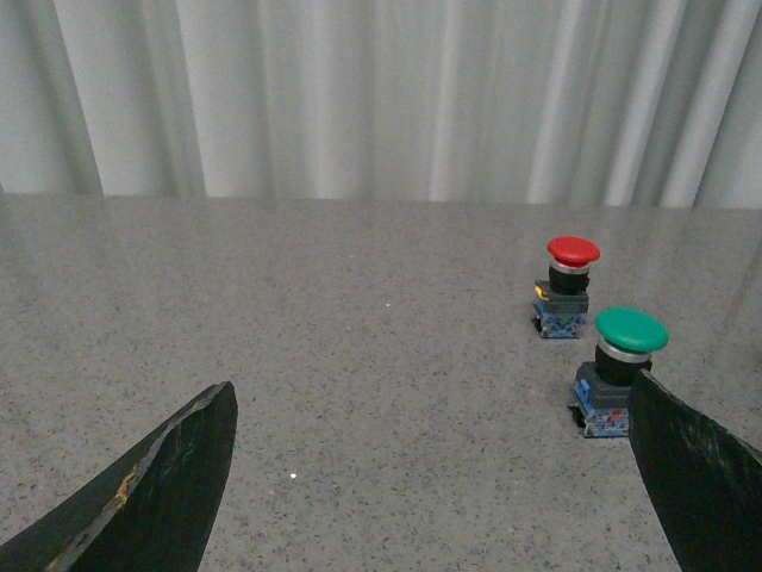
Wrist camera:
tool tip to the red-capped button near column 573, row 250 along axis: 244 mm.
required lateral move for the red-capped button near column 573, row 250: Right.
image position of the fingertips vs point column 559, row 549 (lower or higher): Higher.
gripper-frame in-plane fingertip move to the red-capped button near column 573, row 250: 135 mm to the right and 83 mm down.
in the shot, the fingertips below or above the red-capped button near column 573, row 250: Below.
